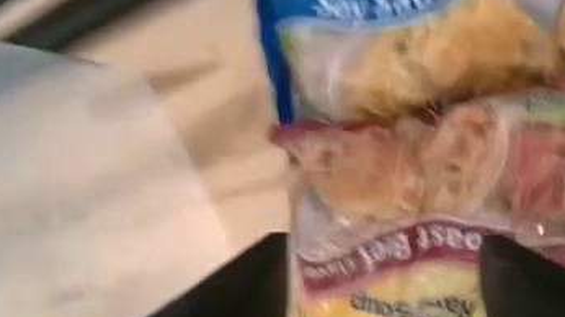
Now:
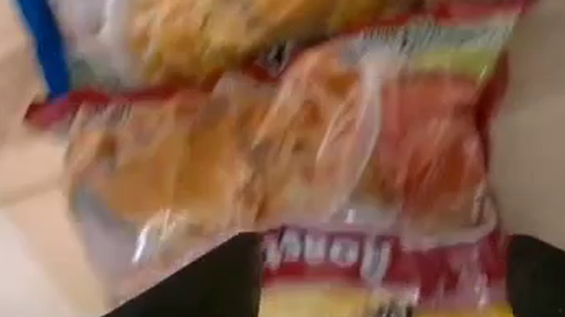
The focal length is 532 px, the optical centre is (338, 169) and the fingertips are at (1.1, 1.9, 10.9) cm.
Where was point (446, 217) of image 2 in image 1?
[550, 225]
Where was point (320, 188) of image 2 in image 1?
[462, 197]
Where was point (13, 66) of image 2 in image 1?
[243, 103]
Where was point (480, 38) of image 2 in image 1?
out of view
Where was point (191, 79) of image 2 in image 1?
[383, 118]
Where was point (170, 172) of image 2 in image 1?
[363, 177]
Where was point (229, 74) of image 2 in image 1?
[405, 117]
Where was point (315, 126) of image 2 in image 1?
[463, 155]
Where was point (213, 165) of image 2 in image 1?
[391, 175]
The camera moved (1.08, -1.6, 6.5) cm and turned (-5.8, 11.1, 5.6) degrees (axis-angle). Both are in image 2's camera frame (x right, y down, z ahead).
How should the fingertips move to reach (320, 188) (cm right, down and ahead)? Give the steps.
Match in image 1: (462, 197)
Lens distortion: small
Corrected for the turn = (462, 197) rotated by (5.8, -11.1, -5.6) degrees = (356, 136)
Shift in y = 136 - 188 = -52 px
Pixels from centre = 136 - 169 = -33 px
Depth = (focal length * move down - pixels from centre * move ahead) / shift = (532 * (-1.6) - (-33) * 6.5) / (-52) = (-851.2 - (-214.5)) / (-52) = -636.7 / (-52) = 12.2 cm
Right of the camera = (x - centre x) * depth / focal length = (320 - 338) * 12.2 / 532 = -0.4 cm
Down from the camera = (y - centre y) * depth / focal length = (188 - 169) * 12.2 / 532 = 0.4 cm
From the fingertips = (right, down, depth) - fingertips = (-0.4, 0.4, 12.2) - (1.1, 1.9, 10.9) = (-1.5, -1.5, 1.3) cm
Would the fingertips close on that exact spot? no
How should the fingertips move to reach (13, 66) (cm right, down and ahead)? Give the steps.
Match in image 1: (243, 103)
Lens distortion: small
Corrected for the turn = (243, 103) rotated by (5.8, -11.1, -5.6) degrees = (119, 58)
Shift in x = 119 - 13 = 106 px
Pixels from centre = 119 - 338 = -219 px
Depth = (focal length * move right - pixels from centre * move ahead) / shift = (532 * 1.08 - (-219) * 6.5) / 106 = (574.56 - (-1423.5)) / 106 = 1998.06 / 106 = 18.8 cm
Right of the camera ~ -11.6 cm
Down from the camera ~ -3.7 cm
From the fingertips = (right, down, depth) - fingertips = (-11.6, -3.7, 18.8) - (1.1, 1.9, 10.9) = (-12.7, -5.6, 7.9) cm
Would the fingertips close on that exact spot? no
